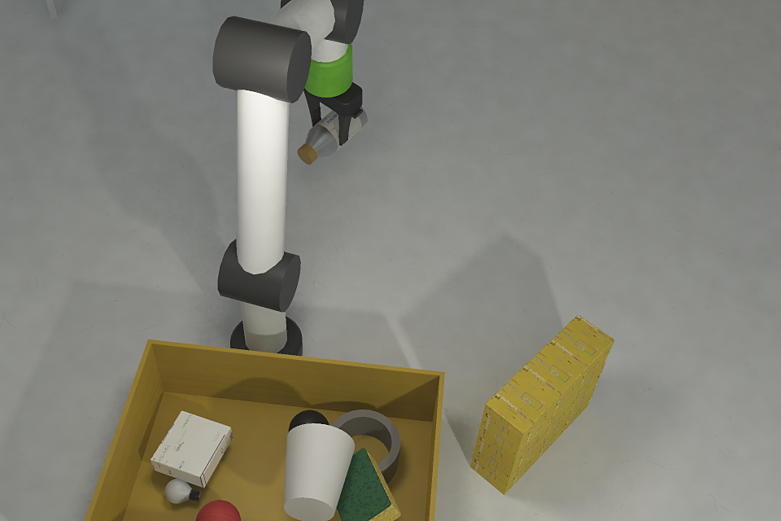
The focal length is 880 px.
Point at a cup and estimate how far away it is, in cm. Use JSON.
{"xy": [316, 470], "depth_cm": 103.2}
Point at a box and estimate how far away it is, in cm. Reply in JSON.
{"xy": [192, 448], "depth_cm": 114.3}
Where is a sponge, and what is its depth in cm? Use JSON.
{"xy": [366, 492], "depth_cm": 106.3}
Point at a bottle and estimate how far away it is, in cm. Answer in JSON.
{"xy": [327, 137], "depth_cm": 132.3}
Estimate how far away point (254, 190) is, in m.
1.063
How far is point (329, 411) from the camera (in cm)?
124.9
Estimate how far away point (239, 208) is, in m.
1.094
